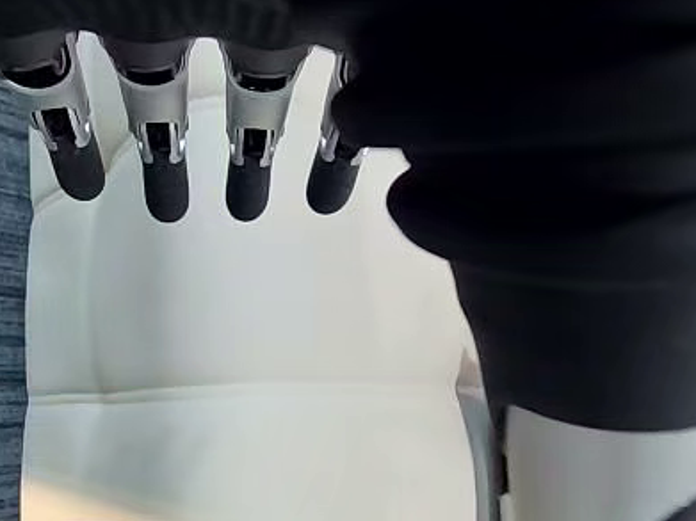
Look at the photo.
please estimate depth for the spot at <116, 48>
In centimeters, please. Just the number.

11.3

Compare the depth of the spot at <550, 447> and the spot at <95, 249>; which is closer to the camera?

spot at <550, 447>

Tell me how far into the scene the spot at <412, 342> sits, measured from the camera. In centimeters, please. Just the number.

46.2

what is distance of the spot at <298, 360> to the camera
In centimeters, please. Just the number.

39.3

